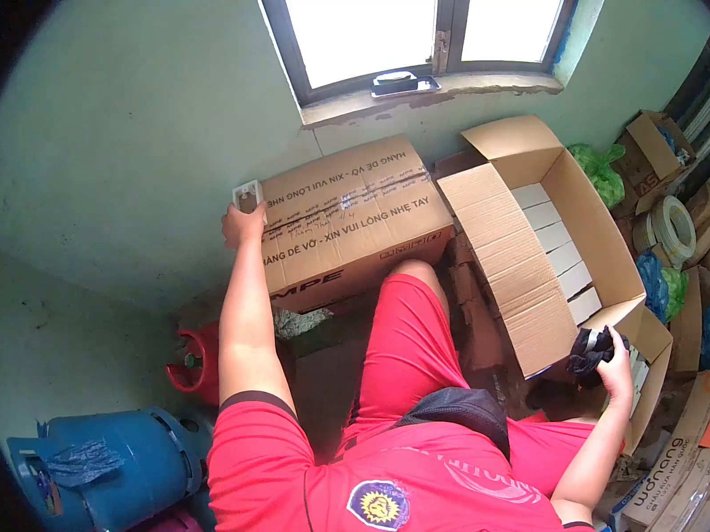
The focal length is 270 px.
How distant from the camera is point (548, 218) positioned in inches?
27.89

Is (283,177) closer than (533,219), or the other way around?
(283,177)

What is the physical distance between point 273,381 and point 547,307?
51.4 cm

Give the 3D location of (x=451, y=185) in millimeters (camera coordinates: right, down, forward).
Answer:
(209, -180, 557)

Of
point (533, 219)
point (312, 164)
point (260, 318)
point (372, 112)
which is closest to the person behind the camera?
point (260, 318)

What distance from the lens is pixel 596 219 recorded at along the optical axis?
52.1 centimetres

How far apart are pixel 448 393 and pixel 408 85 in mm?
683

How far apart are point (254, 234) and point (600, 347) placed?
2.432 ft

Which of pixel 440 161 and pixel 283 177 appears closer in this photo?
pixel 283 177

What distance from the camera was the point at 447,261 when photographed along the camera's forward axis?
2.559ft

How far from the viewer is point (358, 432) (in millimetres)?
458

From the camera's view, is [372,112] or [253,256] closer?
[253,256]

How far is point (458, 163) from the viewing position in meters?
0.82

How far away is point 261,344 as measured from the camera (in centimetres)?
38.1

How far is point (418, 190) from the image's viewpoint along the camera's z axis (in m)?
0.60

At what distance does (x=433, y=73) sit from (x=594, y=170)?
82.8cm

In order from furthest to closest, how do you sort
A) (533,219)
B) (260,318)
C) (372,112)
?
(533,219) → (372,112) → (260,318)

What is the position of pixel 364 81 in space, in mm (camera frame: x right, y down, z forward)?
(12, -469, 577)

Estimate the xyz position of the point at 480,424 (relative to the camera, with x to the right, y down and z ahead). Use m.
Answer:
(0.201, 0.263, 0.360)

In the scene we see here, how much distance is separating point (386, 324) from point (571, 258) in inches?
25.06

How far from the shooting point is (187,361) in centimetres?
66.5

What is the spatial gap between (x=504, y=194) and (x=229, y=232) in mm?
614

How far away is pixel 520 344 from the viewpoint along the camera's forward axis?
1.485ft
